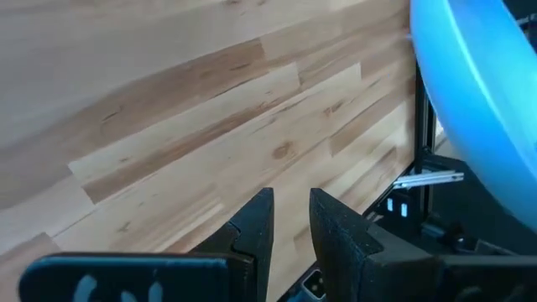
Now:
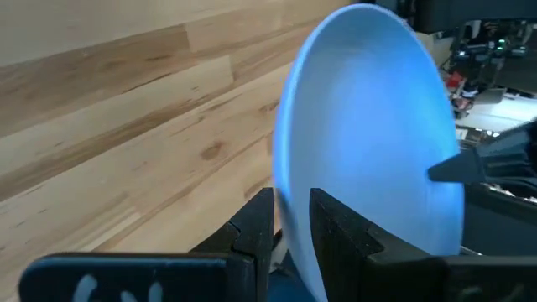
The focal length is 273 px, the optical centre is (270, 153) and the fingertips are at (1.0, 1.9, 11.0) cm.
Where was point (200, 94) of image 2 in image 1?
[273, 97]
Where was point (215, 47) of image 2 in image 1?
[284, 55]
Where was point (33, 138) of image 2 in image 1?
[151, 135]
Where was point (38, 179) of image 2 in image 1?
[154, 168]
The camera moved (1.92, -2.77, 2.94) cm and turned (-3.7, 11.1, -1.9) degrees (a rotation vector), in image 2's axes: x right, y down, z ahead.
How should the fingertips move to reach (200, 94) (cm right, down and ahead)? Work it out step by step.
In image 1: (273, 97)
Lens distortion: small
Corrected for the turn = (273, 97) rotated by (3.7, -11.1, 1.9) degrees = (221, 76)
Parallax in x = 221 - 200 = 21 px
Pixels from centre = 221 - 270 = -49 px
Depth = (focal length * move right - pixels from centre * move ahead) / parallax = (273 * 1.92 - (-49) * 2.94) / 21 = (524.16 - (-144.06)) / 21 = 668.22 / 21 = 31.8 cm
Right of the camera = (x - centre x) * depth / focal length = (200 - 270) * 31.8 / 273 = -8.2 cm
Down from the camera = (y - centre y) * depth / focal length = (94 - 153) * 31.8 / 273 = -6.9 cm
From the fingertips = (right, down, depth) - fingertips = (-8.2, -6.9, 31.8) - (1.0, 1.9, 11.0) = (-9.2, -8.8, 20.8) cm
Between the fingers? no
